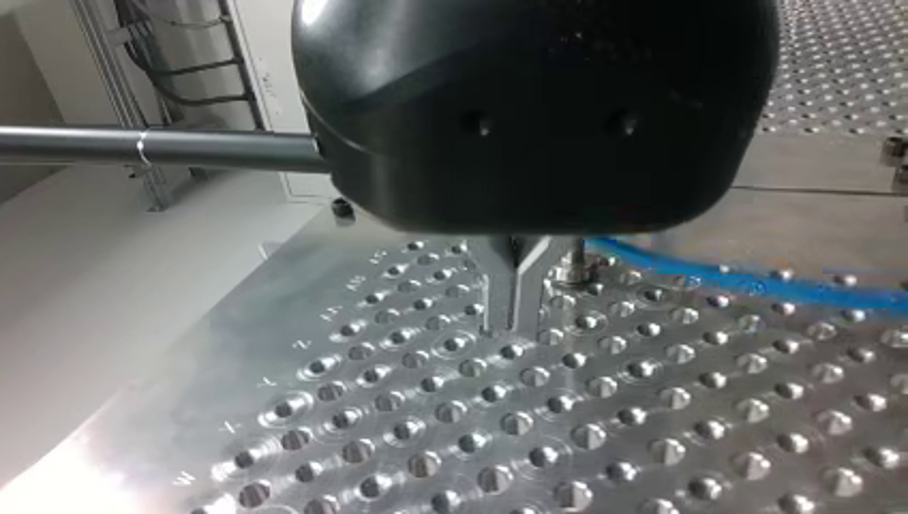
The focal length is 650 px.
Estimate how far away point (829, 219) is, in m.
0.257
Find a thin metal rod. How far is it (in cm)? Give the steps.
Location: (251, 150)
Endpoints: (162, 162), (163, 128)
Span in the image = √((163 - 162)² + (162 - 128)²) = 34 px
Actual span ≈ 2.8 cm
Depth = focal length × actual span / span in the image = 650 × 2.8 / 34 = 53.5 cm
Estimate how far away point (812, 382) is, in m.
0.185
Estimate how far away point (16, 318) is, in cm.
162.3
